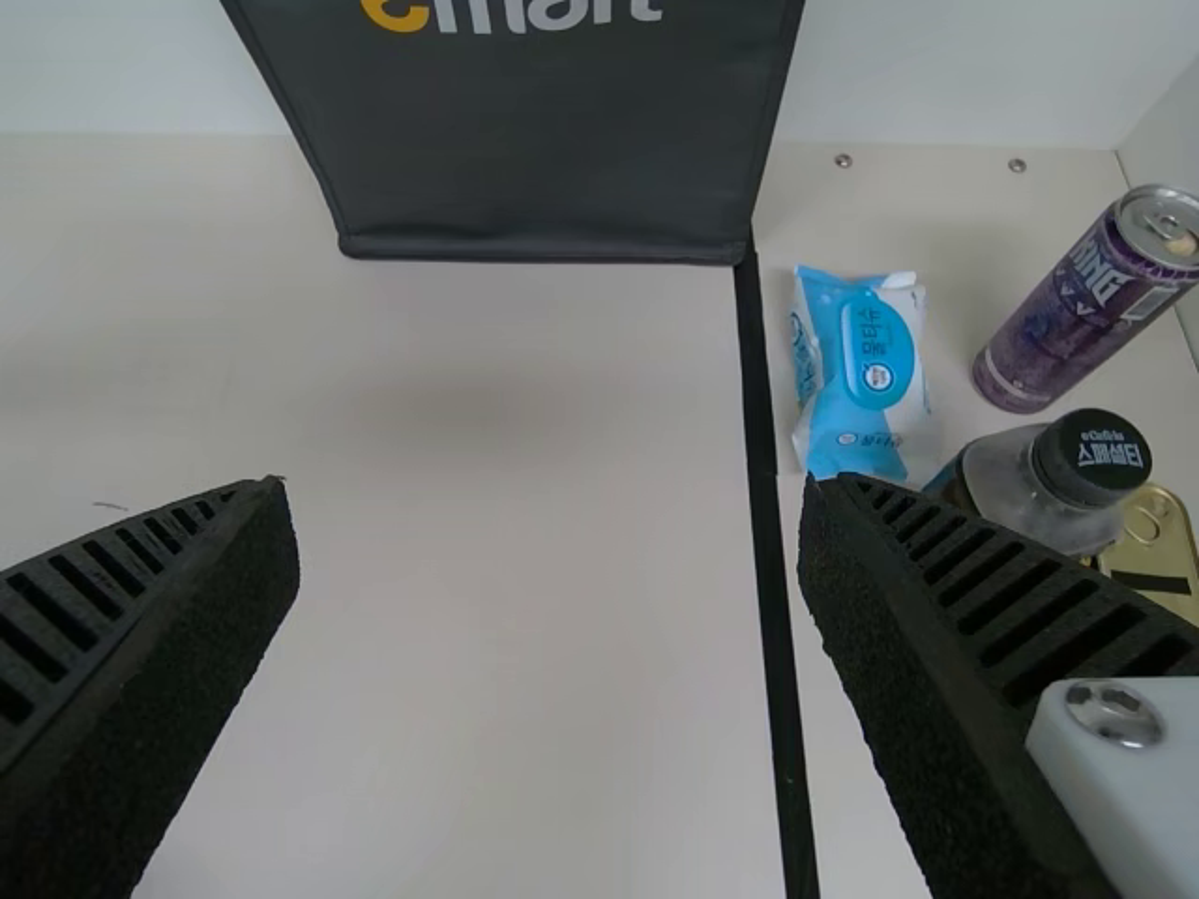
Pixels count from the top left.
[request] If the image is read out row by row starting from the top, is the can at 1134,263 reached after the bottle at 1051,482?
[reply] no
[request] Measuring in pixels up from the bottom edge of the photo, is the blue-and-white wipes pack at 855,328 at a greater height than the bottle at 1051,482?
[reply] yes
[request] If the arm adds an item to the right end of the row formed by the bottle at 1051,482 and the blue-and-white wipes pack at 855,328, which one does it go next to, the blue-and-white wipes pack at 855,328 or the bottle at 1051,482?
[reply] the bottle
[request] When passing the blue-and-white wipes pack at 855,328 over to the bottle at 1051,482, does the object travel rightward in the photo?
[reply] yes
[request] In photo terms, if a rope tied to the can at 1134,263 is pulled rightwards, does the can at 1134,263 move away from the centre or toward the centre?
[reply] away from the centre
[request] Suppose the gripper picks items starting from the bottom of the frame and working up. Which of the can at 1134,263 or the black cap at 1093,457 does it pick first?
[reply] the black cap
